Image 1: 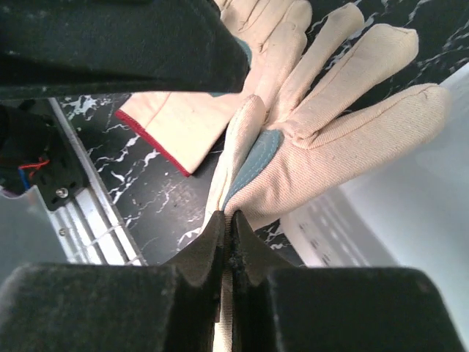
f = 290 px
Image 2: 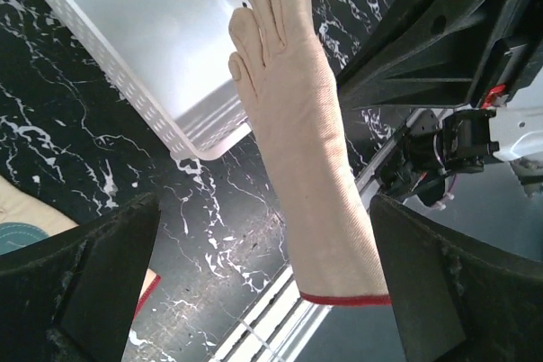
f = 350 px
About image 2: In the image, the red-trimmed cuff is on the right.
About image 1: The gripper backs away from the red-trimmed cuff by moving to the right.
